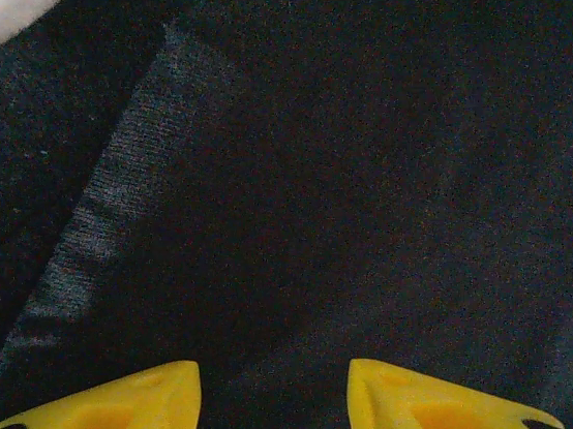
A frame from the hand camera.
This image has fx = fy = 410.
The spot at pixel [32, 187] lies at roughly 69 mm from the camera.
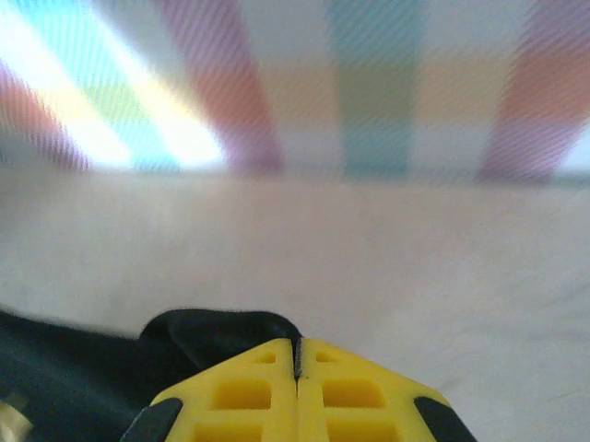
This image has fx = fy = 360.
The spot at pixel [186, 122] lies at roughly 497 mm from the camera.
